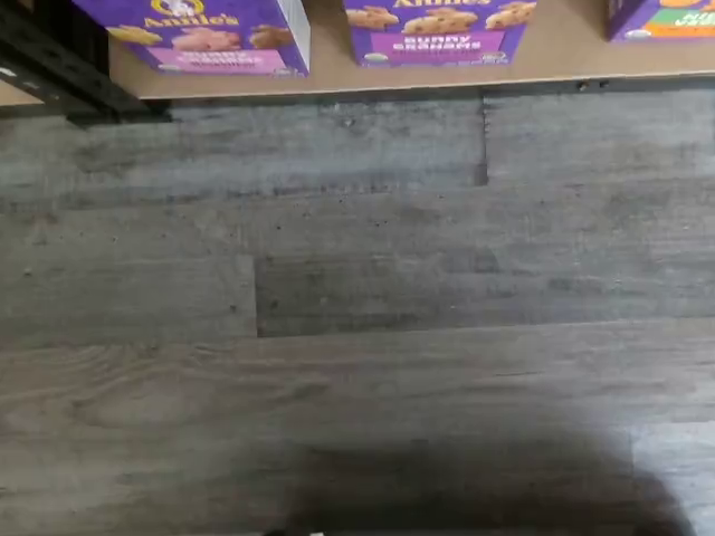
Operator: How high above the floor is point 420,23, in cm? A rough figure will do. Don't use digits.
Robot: seventeen centimetres
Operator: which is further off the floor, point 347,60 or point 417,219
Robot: point 347,60
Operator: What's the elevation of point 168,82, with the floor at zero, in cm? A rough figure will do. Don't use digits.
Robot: seven centimetres
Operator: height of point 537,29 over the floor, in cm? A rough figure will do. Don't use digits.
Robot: seven centimetres
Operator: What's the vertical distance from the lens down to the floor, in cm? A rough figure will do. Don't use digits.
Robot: sixty-eight centimetres
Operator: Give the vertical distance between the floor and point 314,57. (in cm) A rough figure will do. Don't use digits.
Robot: seven centimetres
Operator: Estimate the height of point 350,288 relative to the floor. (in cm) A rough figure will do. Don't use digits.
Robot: zero centimetres
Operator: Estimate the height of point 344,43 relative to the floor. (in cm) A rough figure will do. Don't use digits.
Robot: seven centimetres
